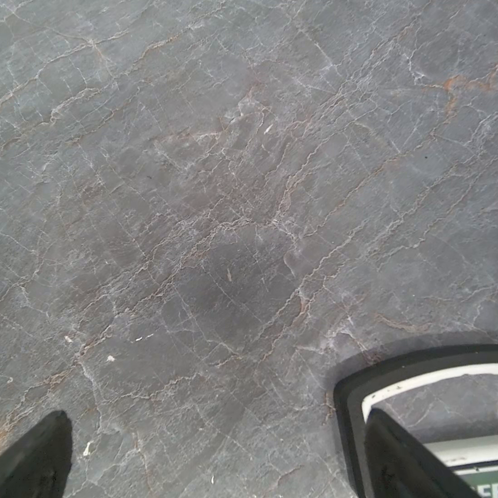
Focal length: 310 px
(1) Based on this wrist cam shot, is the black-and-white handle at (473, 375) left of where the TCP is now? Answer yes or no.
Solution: No
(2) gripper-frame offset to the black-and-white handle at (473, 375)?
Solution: 14.2 centimetres to the right, 4.2 centimetres down, 5.9 centimetres forward
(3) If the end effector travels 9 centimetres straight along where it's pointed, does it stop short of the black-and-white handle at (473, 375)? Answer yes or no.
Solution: No
